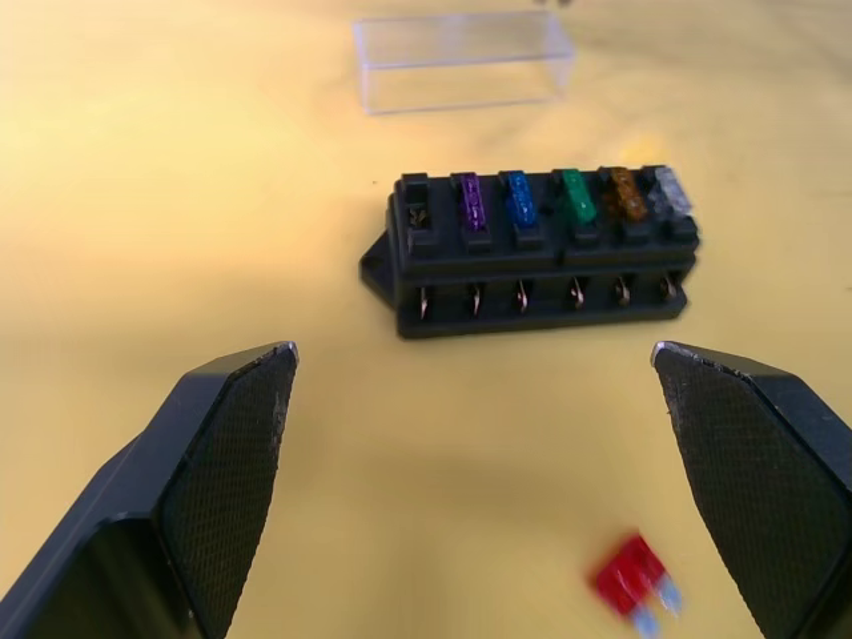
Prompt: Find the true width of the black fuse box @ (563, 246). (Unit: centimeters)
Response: Approximately 4.9 cm.

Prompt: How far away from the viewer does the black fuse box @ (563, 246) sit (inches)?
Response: I'd say 6.4 in.

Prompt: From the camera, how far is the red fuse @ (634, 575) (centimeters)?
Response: Looks like 13.1 cm.

